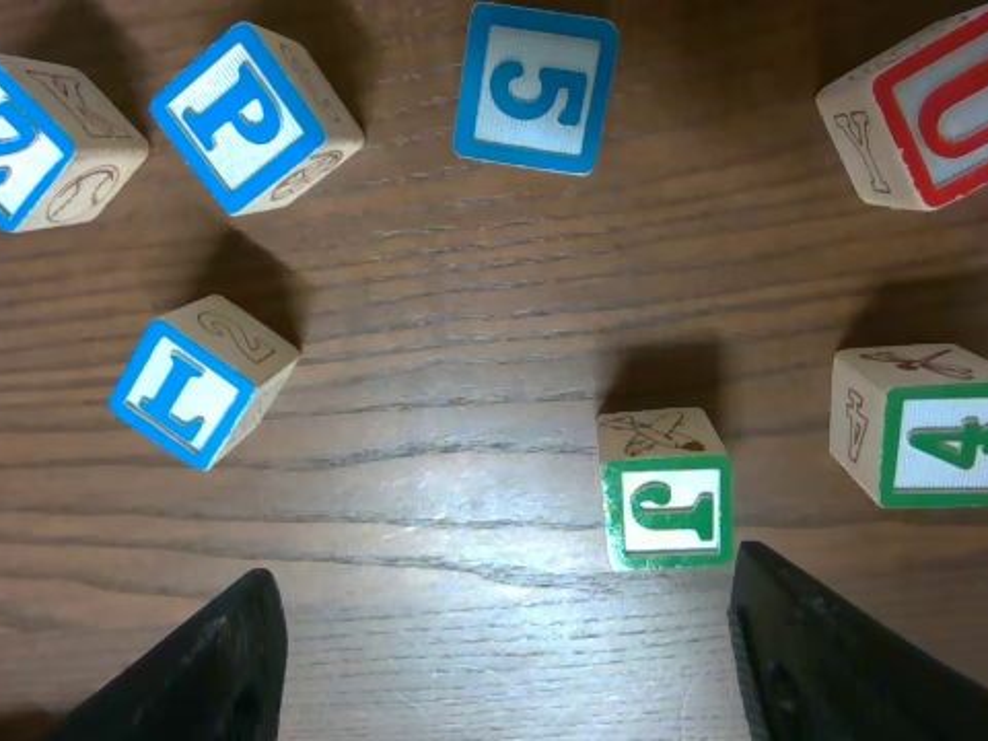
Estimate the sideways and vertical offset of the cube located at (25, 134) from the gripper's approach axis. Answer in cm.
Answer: 10.4cm left, 5.7cm up
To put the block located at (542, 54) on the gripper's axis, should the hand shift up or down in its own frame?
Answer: up
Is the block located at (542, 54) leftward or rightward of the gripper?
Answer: right
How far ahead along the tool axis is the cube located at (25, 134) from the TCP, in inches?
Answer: approximately 3.3in
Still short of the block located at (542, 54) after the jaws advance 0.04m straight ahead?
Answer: yes
